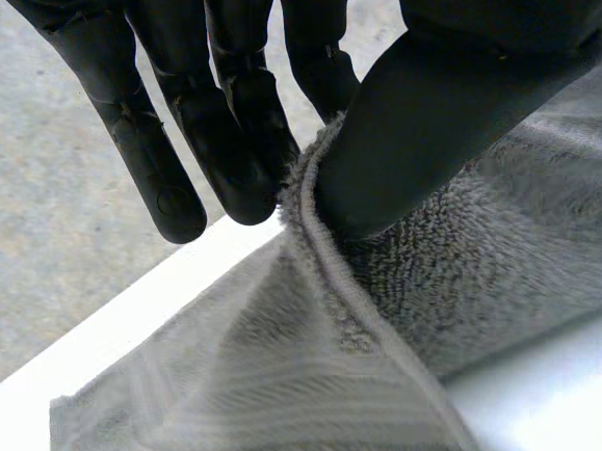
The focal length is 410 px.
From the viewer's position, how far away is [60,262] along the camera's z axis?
23.34 inches

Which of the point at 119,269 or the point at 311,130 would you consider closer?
the point at 119,269

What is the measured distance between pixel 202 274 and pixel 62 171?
255 mm

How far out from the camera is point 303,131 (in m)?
0.75

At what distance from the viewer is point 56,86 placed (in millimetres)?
564

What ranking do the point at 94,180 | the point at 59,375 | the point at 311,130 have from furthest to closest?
the point at 311,130 > the point at 94,180 > the point at 59,375

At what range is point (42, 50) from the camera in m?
0.55

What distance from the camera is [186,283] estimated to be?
1.816ft

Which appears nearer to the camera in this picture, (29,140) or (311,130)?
(29,140)

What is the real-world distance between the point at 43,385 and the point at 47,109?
0.37m

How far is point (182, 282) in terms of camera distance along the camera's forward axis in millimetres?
562

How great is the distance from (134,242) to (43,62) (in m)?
0.28

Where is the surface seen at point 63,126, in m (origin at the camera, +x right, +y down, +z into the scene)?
(-0.337, -0.141, 0.574)

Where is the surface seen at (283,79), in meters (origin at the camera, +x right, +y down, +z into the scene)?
(-0.031, -0.258, 0.720)

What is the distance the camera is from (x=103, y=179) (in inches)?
23.85

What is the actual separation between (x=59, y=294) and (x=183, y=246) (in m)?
0.19

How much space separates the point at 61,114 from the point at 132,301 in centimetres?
28.4

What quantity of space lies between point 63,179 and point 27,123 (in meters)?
0.09

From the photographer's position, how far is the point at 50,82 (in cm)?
56.0

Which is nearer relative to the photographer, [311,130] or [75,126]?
[75,126]

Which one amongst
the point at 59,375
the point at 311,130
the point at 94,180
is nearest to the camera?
the point at 59,375

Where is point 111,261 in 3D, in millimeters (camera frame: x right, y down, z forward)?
(-292, 55, 624)

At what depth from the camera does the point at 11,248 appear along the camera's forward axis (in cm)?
56.3
